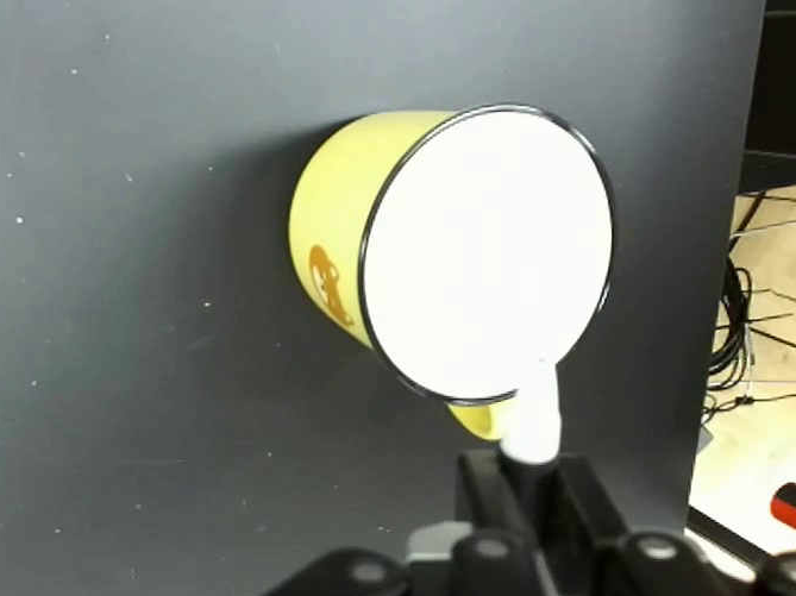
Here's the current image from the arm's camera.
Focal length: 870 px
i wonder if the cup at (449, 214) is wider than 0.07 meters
yes

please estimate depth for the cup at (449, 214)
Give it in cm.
26.6 centimeters

